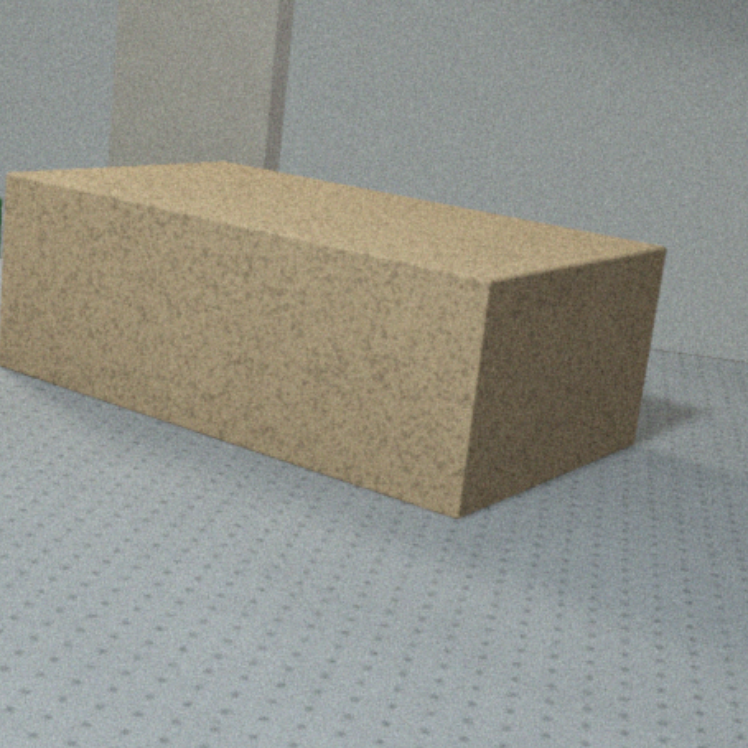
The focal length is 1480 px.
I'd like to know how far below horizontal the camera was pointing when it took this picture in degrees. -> approx. 14 degrees
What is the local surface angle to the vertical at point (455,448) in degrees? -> approx. 0 degrees
